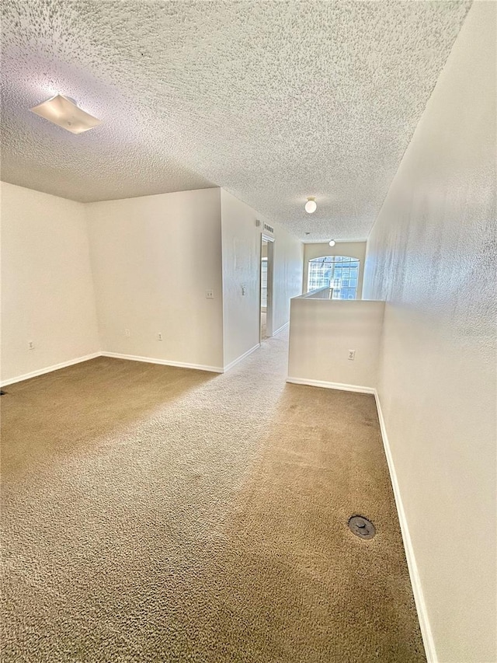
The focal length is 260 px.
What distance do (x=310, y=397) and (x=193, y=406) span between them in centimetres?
132

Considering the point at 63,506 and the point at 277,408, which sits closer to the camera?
the point at 63,506

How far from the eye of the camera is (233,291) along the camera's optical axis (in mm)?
3848

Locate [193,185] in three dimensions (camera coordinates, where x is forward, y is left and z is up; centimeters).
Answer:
(327, 69, 183)

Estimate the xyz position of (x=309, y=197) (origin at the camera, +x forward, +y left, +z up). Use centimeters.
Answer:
(373, -87, 193)

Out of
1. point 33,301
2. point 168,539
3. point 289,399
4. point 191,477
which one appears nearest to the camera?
point 168,539

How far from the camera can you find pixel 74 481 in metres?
1.77

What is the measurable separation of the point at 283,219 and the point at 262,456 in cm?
456

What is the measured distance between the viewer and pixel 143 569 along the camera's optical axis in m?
1.24

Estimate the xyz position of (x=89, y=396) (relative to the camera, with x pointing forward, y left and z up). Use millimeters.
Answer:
(3021, 1843, -748)

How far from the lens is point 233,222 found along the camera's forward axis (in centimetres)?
374

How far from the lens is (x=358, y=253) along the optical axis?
27.8ft

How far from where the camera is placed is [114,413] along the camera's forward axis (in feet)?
8.72

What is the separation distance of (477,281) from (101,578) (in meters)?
1.94

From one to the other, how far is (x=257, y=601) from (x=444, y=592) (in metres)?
0.72

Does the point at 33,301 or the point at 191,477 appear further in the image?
the point at 33,301

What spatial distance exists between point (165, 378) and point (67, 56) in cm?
304

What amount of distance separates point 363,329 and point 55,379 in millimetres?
4005

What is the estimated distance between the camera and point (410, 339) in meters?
1.60

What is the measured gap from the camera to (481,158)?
2.81 feet

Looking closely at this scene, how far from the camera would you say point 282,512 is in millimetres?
1532

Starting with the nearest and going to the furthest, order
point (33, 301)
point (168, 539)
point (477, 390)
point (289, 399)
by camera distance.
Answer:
point (477, 390), point (168, 539), point (289, 399), point (33, 301)

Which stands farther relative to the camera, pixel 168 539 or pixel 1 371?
pixel 1 371
